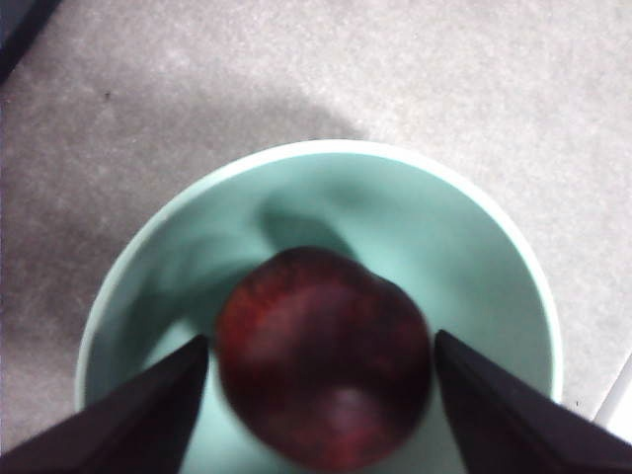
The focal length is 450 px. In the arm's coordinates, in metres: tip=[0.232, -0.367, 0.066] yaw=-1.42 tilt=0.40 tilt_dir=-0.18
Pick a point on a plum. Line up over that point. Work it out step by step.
Plum: pixel (325, 371)
Going straight down, the gripper lands at: (327, 345)
Error right in the image ~ -0.004 m
Error up in the image ~ 0.001 m
Image right, in the arm's axes = (cos(yaw), sin(yaw)) = (cos(-1.42), sin(-1.42)) = (0.150, -0.989)
Image up, in the arm's axes = (-sin(yaw), cos(yaw)) = (0.989, 0.150)
Move = error right * image right + error up * image up = -0.004 * (0.150, -0.989) + 0.001 * (0.989, 0.150) = (0.000, 0.004) m
New position = tip + move = (0.232, -0.367) + (0.000, 0.004) = (0.232, -0.363) m
Length of the move = sqrt(0.000**2 + 0.004**2) = 0.004 m
Lined up already (within 0.02 m)? 0.004 < 0.02, so yes
